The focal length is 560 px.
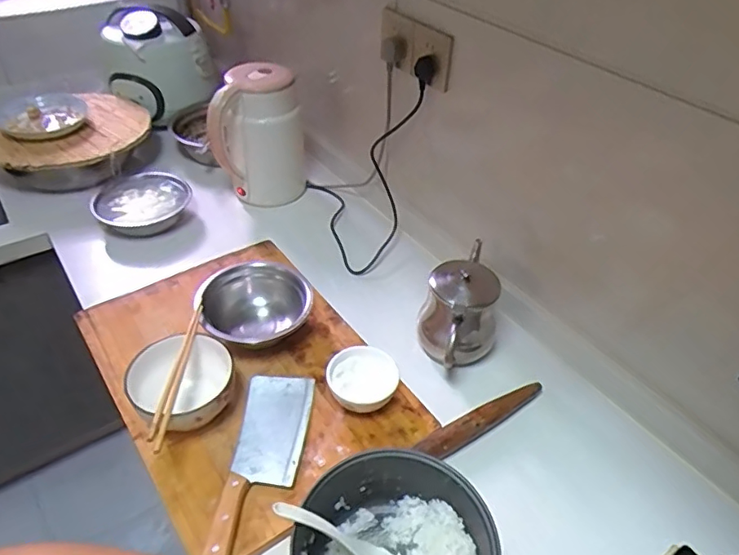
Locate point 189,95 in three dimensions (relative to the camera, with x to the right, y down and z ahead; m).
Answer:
(-0.458, -0.465, 1.422)

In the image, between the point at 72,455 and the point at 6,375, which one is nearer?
the point at 6,375

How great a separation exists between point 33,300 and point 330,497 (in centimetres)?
87.3

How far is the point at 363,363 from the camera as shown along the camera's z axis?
0.789 m

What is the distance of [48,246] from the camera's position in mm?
1113

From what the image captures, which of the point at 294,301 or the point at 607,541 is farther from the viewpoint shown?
the point at 294,301

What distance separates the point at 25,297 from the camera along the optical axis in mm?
1160

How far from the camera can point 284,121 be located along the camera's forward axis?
3.518 ft

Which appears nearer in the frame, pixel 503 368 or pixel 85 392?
pixel 503 368

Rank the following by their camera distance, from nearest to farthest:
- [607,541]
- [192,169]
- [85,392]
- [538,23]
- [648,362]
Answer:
1. [607,541]
2. [648,362]
3. [538,23]
4. [192,169]
5. [85,392]

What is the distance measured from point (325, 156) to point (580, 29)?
22.19 inches

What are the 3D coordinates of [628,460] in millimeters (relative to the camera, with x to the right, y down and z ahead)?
(377, 267, 812)

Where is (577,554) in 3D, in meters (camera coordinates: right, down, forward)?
(0.283, 0.378, 0.762)

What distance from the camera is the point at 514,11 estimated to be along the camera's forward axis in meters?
1.038

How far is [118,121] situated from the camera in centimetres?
124.8

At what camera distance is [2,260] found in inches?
42.80

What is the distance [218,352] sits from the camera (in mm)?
792

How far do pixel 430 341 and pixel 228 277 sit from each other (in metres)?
0.336

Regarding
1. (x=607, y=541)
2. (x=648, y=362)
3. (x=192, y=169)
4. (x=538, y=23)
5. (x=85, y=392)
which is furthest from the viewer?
(x=85, y=392)

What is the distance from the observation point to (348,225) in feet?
3.809

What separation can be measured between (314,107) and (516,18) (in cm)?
41.7

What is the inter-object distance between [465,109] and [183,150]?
2.059 ft

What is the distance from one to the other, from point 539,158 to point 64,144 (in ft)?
3.282
